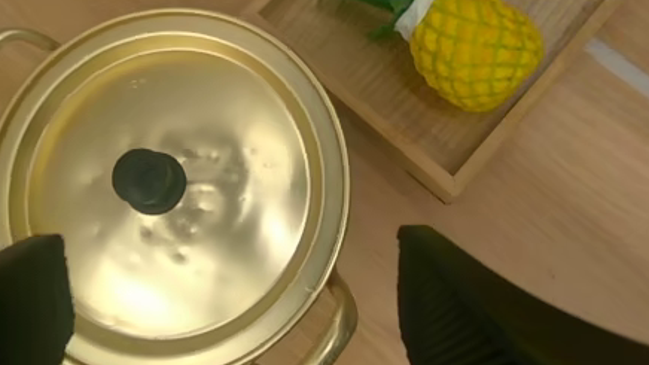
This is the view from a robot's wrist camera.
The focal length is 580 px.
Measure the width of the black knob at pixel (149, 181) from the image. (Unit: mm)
It measures about 32 mm.

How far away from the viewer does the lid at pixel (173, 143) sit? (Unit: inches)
The lid at pixel (173, 143) sits about 10.4 in away.

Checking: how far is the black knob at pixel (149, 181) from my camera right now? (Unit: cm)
23.4 cm, roughly.

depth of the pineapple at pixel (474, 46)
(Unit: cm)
It's about 28.3 cm away.

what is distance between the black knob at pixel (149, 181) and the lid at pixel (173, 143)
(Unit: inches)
1.3 in or so.

